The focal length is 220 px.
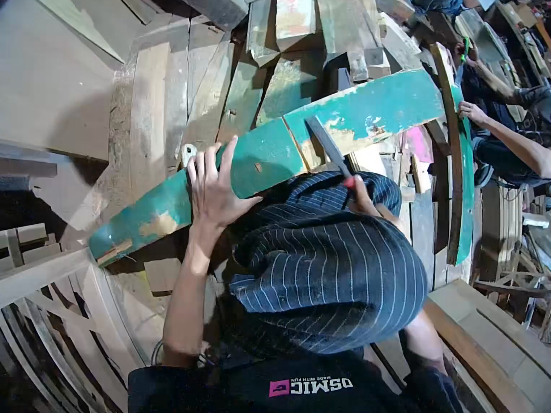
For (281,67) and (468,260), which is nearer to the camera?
(281,67)

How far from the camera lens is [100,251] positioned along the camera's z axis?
456 mm

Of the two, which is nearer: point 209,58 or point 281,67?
point 281,67

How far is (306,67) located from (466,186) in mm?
696

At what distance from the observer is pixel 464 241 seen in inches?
23.58

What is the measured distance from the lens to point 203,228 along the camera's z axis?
342 mm

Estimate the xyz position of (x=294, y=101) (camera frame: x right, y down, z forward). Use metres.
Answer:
(0.037, -0.210, 0.408)

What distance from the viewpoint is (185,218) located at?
1.310 feet

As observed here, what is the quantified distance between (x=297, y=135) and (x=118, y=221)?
0.437m

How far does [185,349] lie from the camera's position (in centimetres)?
28.6

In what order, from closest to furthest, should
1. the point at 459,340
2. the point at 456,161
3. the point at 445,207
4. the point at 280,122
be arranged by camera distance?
the point at 280,122
the point at 459,340
the point at 456,161
the point at 445,207

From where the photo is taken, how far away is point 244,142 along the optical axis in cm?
36.0

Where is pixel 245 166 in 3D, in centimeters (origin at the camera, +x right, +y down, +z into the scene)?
(-5.0, -6.7, 36.6)

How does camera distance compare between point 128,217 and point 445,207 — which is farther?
point 445,207

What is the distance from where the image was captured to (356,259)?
0.165 metres

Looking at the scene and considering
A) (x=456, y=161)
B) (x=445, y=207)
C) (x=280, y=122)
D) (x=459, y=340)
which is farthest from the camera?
(x=445, y=207)

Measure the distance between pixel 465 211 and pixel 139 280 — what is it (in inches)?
44.64

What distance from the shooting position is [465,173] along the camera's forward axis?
23.20 inches

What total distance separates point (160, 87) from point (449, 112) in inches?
38.85

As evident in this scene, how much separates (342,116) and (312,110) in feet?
0.161

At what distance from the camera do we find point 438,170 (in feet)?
2.434

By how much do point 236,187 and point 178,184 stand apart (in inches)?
4.80

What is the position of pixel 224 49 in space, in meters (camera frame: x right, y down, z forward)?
(-0.166, -0.495, 0.559)
